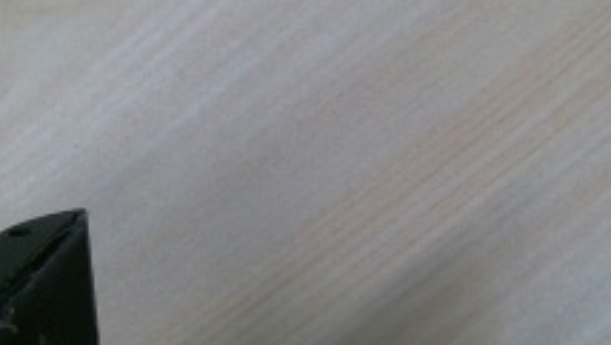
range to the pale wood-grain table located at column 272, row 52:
146 mm
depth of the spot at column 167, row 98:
144 mm
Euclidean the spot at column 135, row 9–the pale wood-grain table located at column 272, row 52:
34 mm
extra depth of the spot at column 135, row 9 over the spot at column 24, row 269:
74 mm
